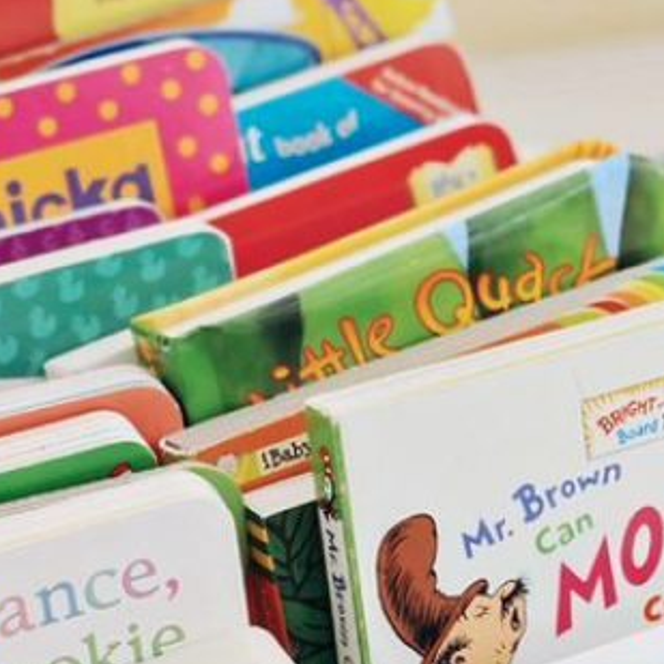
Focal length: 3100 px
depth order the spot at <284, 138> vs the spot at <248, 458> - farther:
the spot at <284, 138>
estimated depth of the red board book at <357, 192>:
82.0 cm
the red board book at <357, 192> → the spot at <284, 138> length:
4.9 cm
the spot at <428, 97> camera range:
87.7 cm
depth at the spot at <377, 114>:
86.9 cm
